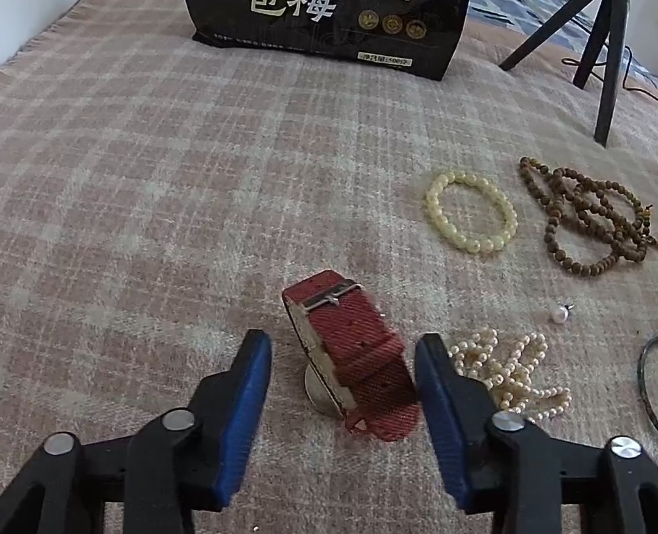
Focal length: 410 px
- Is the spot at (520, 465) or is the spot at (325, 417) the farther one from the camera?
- The spot at (325, 417)
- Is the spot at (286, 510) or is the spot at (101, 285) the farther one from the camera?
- The spot at (101, 285)
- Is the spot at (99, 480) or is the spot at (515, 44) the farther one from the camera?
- The spot at (515, 44)
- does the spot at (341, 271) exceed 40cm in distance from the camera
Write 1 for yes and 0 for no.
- 0
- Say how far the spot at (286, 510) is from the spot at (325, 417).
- 3.9cm
